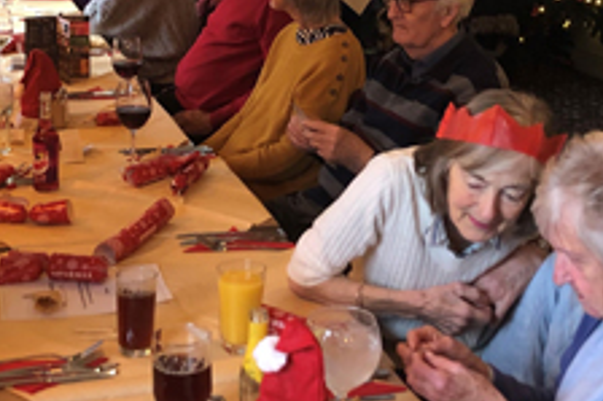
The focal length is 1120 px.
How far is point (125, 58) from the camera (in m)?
3.36
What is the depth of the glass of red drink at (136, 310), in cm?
186.1
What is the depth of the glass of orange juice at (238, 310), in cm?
193.1
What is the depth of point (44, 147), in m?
2.70
